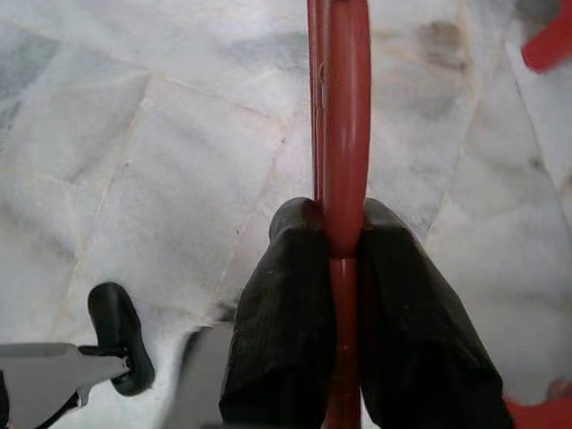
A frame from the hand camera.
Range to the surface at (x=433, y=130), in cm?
66.8 centimetres
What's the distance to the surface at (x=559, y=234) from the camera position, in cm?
66.7 centimetres
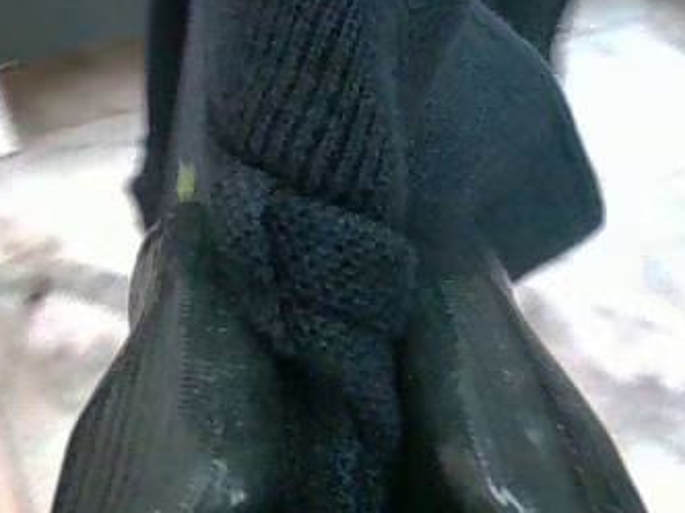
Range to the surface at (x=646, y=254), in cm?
108.5 centimetres
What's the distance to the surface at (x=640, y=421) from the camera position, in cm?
94.1 centimetres
